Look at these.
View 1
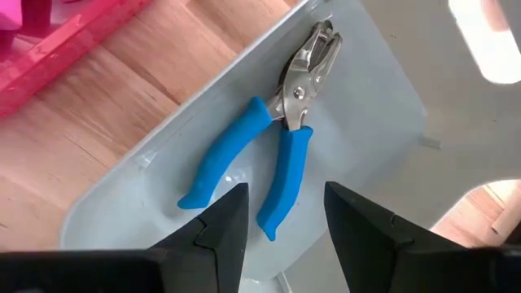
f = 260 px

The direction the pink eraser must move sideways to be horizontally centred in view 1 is right.
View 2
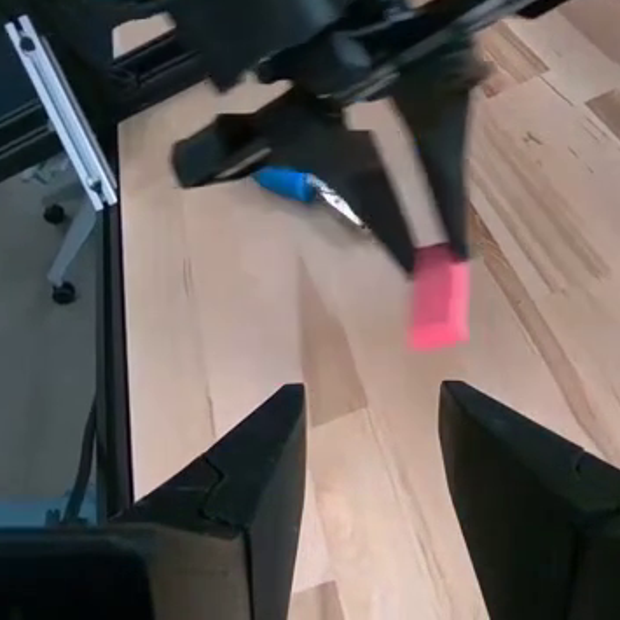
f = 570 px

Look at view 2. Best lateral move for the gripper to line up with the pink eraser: right.
